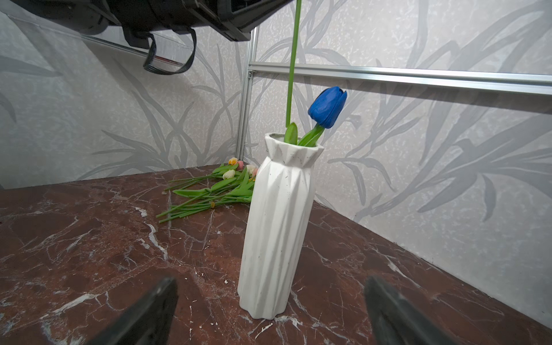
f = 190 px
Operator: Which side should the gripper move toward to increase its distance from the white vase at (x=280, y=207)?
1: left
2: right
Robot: 1: left
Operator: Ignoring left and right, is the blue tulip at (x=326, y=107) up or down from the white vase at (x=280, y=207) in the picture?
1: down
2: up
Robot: 2: up
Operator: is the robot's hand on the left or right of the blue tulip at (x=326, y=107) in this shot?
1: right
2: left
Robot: 2: left
